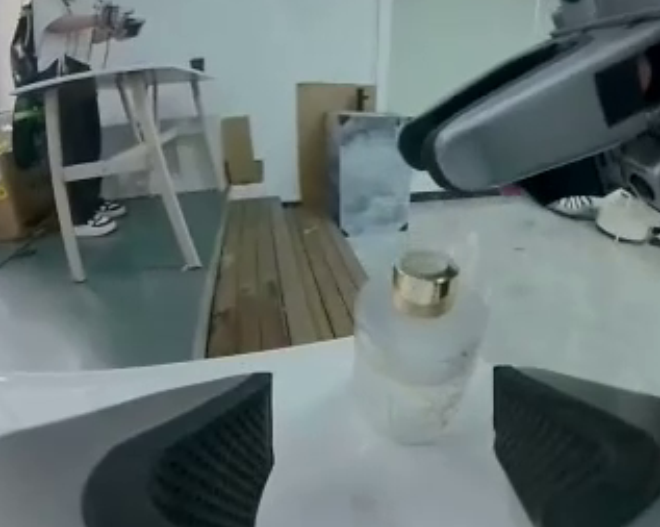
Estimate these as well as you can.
Compute the depth of the point at [429, 192] in camera coordinates. Measure in metres. Tell me briefly.
Answer: The point at [429, 192] sits 2.70 meters from the camera.
Compute the depth of the point at [523, 240] in camera coordinates. Measure in metres. Tell me briefly.
Answer: The point at [523, 240] sits 2.03 meters from the camera.
Compute the depth of the point at [305, 126] in camera coordinates. Measure in metres. Tell me briefly.
Answer: The point at [305, 126] sits 2.19 meters from the camera.
Compute the depth of the point at [342, 115] in camera coordinates. Measure in metres. Tell me briefly.
Answer: The point at [342, 115] sits 1.77 meters from the camera.
Compute the depth of the point at [261, 78] in camera coordinates. Measure in metres. Tell me briefly.
Answer: The point at [261, 78] sits 1.97 meters from the camera.
Compute the depth of the point at [221, 309] in camera coordinates. Measure in metres. Tell me briefly.
Answer: The point at [221, 309] sits 1.17 meters from the camera.
What is the Euclidean distance between the point at [311, 313] and the point at [261, 78] (metres)? Use a full sentence.
Answer: In the real scene, the point at [311, 313] and the point at [261, 78] are separated by 1.72 meters, point to point.
